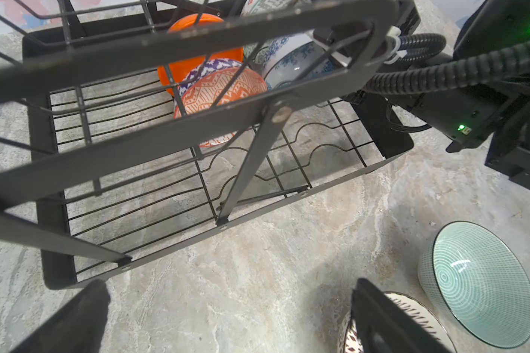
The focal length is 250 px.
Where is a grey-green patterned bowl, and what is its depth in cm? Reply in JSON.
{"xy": [471, 274], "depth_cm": 30.7}
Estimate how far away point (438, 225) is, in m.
0.349
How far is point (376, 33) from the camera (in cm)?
7.8
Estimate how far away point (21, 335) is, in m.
0.244
